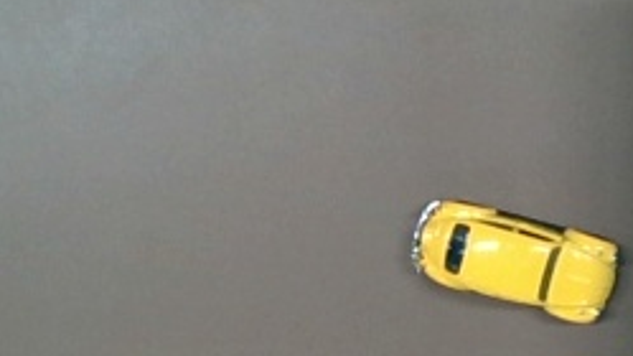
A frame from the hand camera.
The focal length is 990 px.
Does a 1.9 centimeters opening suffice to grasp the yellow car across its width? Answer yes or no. no
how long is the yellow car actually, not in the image I'd put the yellow car at 10.9 centimeters.
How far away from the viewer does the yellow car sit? Depth: 51.1 centimeters.
